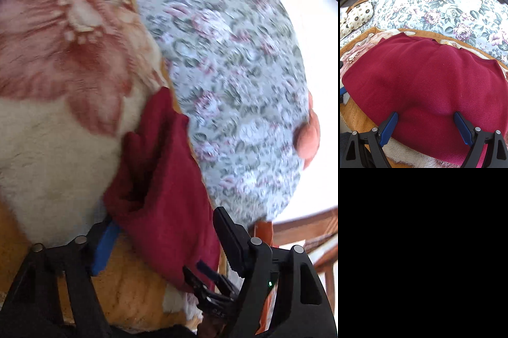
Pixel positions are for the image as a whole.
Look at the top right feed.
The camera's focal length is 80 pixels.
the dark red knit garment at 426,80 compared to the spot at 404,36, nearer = dark red knit garment at 426,80
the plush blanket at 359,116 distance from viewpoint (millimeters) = 111
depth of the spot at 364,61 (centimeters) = 15
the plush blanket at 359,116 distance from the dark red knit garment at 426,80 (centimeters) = 15
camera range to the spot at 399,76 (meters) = 0.12
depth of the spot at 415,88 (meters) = 0.11
